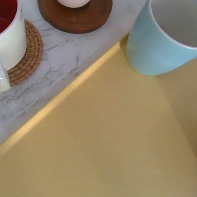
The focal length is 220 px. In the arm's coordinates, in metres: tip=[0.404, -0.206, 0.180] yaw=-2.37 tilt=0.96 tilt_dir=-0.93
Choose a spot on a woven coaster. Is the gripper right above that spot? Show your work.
Woven coaster: pixel (27, 54)
Going straight down, the gripper lands at: (66, 154)
Offset right in the image ≈ -0.057 m
Offset up in the image ≈ 0.117 m
Image right, in the arm's axes = (cos(yaw), sin(yaw)) = (cos(-2.37), sin(-2.37)) = (-0.717, -0.697)
Image up, in the arm's axes = (-sin(yaw), cos(yaw)) = (0.697, -0.717)
Move = offset right · image right + offset up · image up = -0.057 · (-0.717, -0.697) + 0.117 · (0.697, -0.717) = (0.122, -0.044) m
New position = tip + move = (0.404, -0.206) + (0.122, -0.044) = (0.526, -0.250) m
Length of the move = √(0.122² + (-0.044)²) = 0.130 m
Lined up (within 0.02 m)? 0.130 ≥ 0.02, so no
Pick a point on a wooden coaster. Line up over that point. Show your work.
Wooden coaster: pixel (75, 18)
Going straight down, the gripper lands at: (66, 154)
Offset right in the image ≈ 0.001 m
Offset up in the image ≈ 0.178 m
Image right, in the arm's axes = (cos(yaw), sin(yaw)) = (cos(-2.37), sin(-2.37)) = (-0.717, -0.697)
Image up, in the arm's axes = (-sin(yaw), cos(yaw)) = (0.697, -0.717)
Move = offset right · image right + offset up · image up = 0.001 · (-0.717, -0.697) + 0.178 · (0.697, -0.717) = (0.123, -0.128) m
New position = tip + move = (0.404, -0.206) + (0.123, -0.128) = (0.527, -0.334) m
Length of the move = √(0.123² + (-0.128)²) = 0.178 m
Already lined up (within 0.02 m)? 0.178 ≥ 0.02, so no
